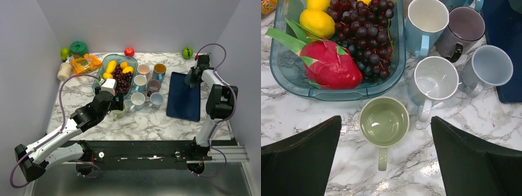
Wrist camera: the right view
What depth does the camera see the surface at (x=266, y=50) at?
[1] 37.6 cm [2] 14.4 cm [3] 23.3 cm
1
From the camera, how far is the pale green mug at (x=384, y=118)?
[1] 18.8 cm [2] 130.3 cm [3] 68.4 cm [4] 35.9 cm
4
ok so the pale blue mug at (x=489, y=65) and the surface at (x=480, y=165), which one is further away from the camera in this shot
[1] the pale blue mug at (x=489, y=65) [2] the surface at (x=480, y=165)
1
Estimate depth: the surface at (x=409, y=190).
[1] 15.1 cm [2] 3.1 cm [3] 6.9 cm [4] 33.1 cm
4
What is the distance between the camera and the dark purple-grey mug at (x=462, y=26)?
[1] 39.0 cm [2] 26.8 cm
1
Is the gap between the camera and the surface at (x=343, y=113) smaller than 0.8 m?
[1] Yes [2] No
1
